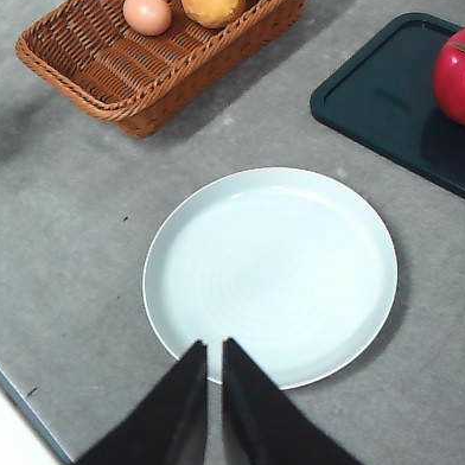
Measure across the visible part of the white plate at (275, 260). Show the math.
Actual size ≈ 18.4 cm
Edge pixels: (145, 265), (395, 287)
Size in the image = √((395 - 145)² + (287 - 265)²) = 251 px
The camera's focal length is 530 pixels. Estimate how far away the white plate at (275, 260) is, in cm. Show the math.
Distance from the camera = focal length × actual size / size in the image = 530 × 18.4 / 251 = 38.9 cm
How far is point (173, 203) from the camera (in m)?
0.47
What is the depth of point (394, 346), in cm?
35.9
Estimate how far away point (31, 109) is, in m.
0.58
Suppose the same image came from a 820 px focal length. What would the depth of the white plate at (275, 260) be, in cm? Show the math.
Distance from the camera = focal length × actual size / size in the image = 820 × 18.4 / 251 = 60.1 cm
